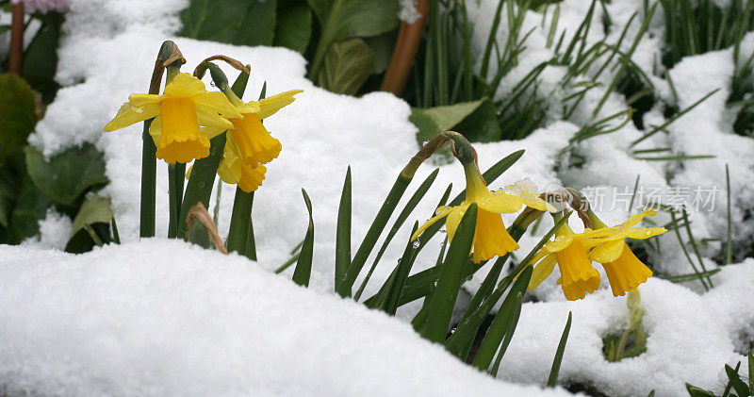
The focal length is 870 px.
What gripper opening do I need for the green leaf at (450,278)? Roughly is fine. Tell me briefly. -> Somewhere near 0.01 m.
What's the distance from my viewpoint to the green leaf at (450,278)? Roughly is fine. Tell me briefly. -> About 0.38 m.
